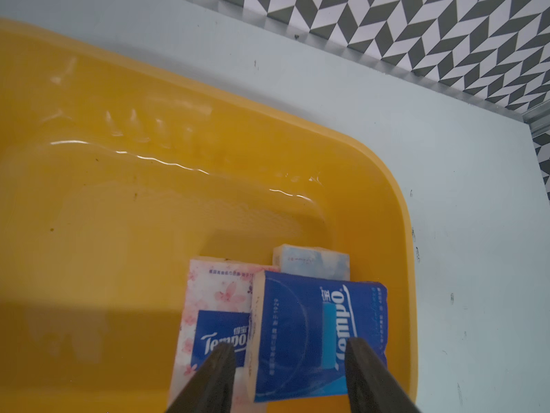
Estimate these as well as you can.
Input: If the robot exchanged the positions of the pale blue pack located at (312,262) and the pink-white pack located at (215,303), would the pink-white pack located at (215,303) appear on the left or right of the pale blue pack located at (312,262)?
Output: Right
Input: Turn the photo upside down with a half-turn. Is the pink-white pack located at (215,303) then to the right or left of the pale blue pack located at (312,262)?
Output: Right
